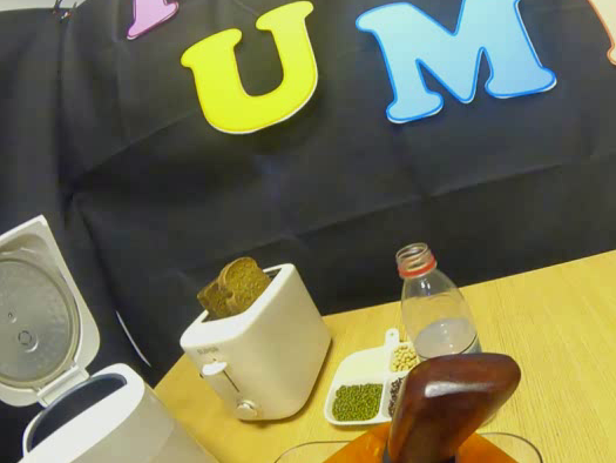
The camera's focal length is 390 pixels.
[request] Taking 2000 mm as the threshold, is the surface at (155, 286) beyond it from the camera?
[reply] No
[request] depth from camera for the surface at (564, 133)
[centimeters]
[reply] Roughly 57.4 cm
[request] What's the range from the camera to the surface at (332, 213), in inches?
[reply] Roughly 31.9 in
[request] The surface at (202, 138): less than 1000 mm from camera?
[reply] Yes
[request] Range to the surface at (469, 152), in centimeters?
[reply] Roughly 66.7 cm
